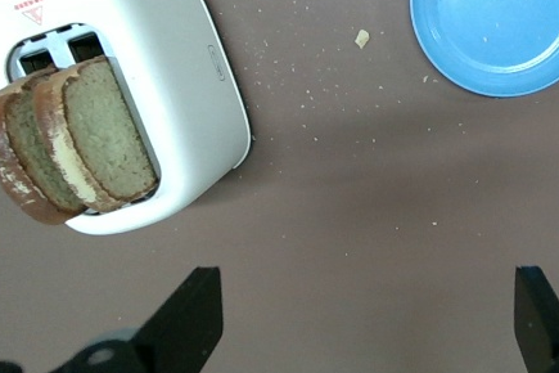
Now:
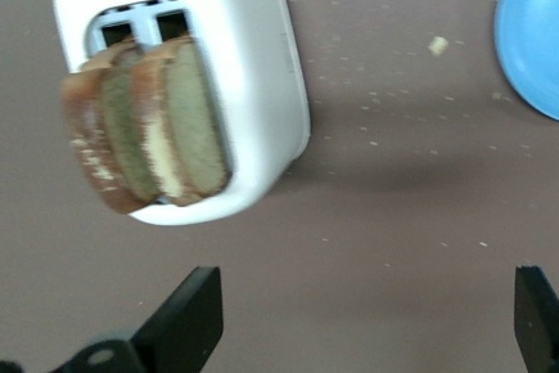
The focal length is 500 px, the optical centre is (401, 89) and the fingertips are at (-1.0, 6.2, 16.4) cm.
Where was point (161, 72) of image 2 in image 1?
[62, 89]
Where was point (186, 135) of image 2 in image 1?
[98, 145]
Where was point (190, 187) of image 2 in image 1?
[104, 191]
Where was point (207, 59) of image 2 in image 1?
[122, 75]
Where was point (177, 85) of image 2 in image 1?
[84, 100]
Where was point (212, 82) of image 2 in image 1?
[129, 96]
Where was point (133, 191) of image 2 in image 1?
[54, 201]
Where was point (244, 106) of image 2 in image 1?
[163, 114]
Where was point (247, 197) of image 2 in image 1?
[179, 198]
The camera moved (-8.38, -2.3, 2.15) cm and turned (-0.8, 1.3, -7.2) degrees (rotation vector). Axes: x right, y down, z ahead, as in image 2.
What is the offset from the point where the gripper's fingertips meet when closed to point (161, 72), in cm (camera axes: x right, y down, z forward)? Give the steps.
Match in image 1: (62, 89)
Lens distortion: small
Without the rotation = (62, 89) rotated by (0.8, -1.3, 7.2) degrees = (48, 38)
Parallax in x = 48 - 161 = -113 px
Pixels from centre = 48 - 401 = -353 px
Depth = (focal length * move right - pixels from centre * move ahead) / parallax = (500 * (-8.38) - (-353) * 2.15) / (-113) = (-4190 - (-758.95)) / (-113) = -3431.05 / (-113) = 30.4 cm
Right of the camera = (x - centre x) * depth / focal length = (161 - 401) * 30.4 / 500 = -14.6 cm
Down from the camera = (y - centre y) * depth / focal length = (72 - 89) * 30.4 / 500 = -1.0 cm
From the fingertips = (right, down, depth) - fingertips = (-14.6, -1.0, 30.4) - (-1.0, 6.2, 16.4) = (-13.6, -7.2, 14.0) cm
Would the fingertips close on that exact spot? no
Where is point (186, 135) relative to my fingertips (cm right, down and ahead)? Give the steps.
Match in image 1: (98, 145)
Lens distortion: small
Without the rotation = (98, 145) rotated by (0.8, -1.3, 7.2) degrees = (78, 99)
Parallax in x = 78 - 186 = -108 px
Pixels from centre = 78 - 401 = -323 px
Depth = (focal length * move right - pixels from centre * move ahead) / parallax = (500 * (-8.38) - (-323) * 2.15) / (-108) = (-4190 - (-694.45)) / (-108) = -3495.55 / (-108) = 32.4 cm
Right of the camera = (x - centre x) * depth / focal length = (186 - 401) * 32.4 / 500 = -13.9 cm
Down from the camera = (y - centre y) * depth / focal length = (135 - 89) * 32.4 / 500 = 3.0 cm
From the fingertips = (right, down, depth) - fingertips = (-13.9, 3.0, 32.4) - (-1.0, 6.2, 16.4) = (-12.9, -3.2, 16.0) cm
Would the fingertips close on that exact spot? no
